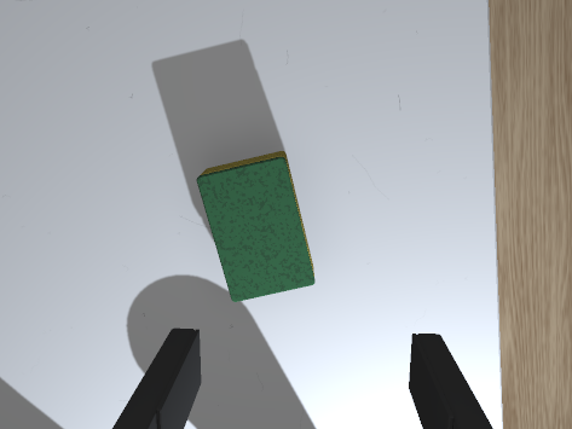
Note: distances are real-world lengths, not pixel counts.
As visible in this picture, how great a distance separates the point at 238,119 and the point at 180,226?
0.100 meters

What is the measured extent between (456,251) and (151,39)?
29.2 cm

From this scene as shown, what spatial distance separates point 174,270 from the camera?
0.409 m

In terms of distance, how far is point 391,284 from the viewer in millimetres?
409

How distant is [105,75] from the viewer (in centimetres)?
36.6

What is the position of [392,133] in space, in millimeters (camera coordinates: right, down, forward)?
(82, -63, 375)

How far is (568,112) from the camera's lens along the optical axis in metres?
1.056

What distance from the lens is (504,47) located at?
102.1cm

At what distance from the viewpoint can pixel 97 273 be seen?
410 mm

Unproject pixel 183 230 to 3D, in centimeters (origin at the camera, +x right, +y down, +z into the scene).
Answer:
(-8.4, 1.2, 39.9)

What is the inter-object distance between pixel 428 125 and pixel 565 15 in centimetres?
86.2

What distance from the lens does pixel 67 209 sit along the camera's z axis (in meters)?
0.396

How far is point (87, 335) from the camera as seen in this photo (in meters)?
0.426
